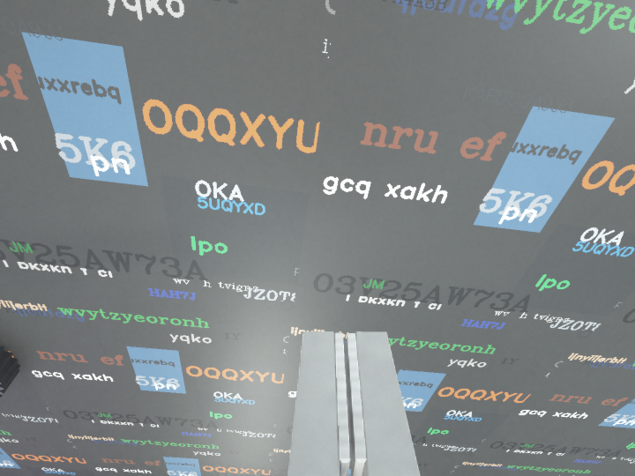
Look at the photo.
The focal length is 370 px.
Weighing the surface at x=336, y=264 against the surface at x=292, y=140 for camera distance, the nearer is the surface at x=292, y=140.
The range from the camera to the surface at x=444, y=33 is 10 centimeters.
The distance between the camera and the surface at x=88, y=299 comes out to 17 centimeters.
The depth of the surface at x=110, y=247 is 15 centimeters.
The surface at x=519, y=23 lies at roughly 10 centimeters from the camera.
